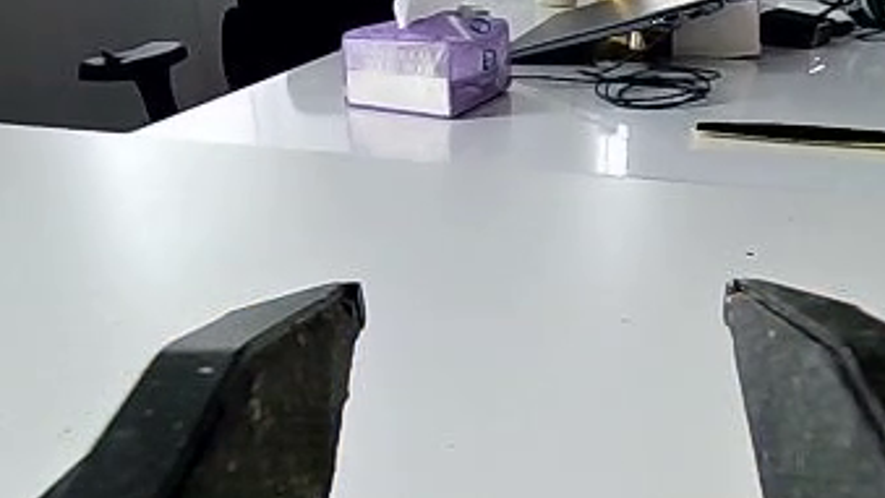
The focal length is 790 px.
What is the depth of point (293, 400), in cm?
8.0
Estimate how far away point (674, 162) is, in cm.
52.1
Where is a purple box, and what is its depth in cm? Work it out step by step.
Position in the image: (439, 63)
Endpoints: (345, 63), (507, 63)
Span in pixels = 507 - 345 = 162 px
Actual span: about 13.2 cm
Depth = focal length * actual span / span in pixels = 790 * 13.2 / 162 = 64.4 cm
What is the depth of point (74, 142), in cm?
51.8
